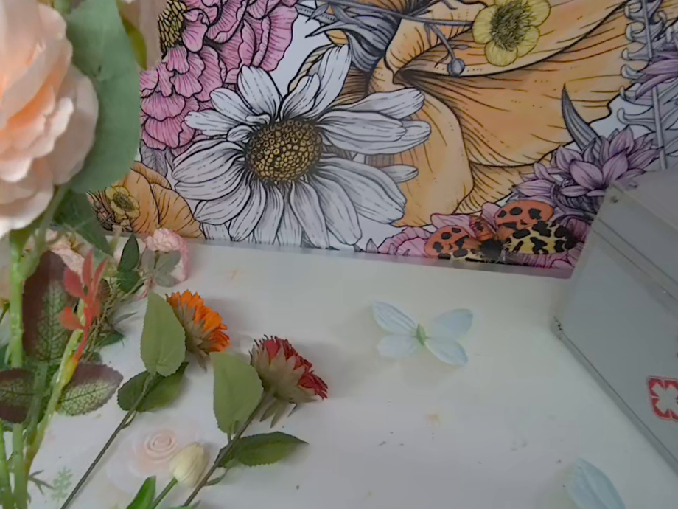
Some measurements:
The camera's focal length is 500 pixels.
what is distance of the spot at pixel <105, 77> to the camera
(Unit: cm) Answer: roughly 12.8 centimetres
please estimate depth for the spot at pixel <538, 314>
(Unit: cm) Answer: roughly 61.0 centimetres
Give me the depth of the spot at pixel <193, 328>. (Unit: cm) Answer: roughly 53.7 centimetres
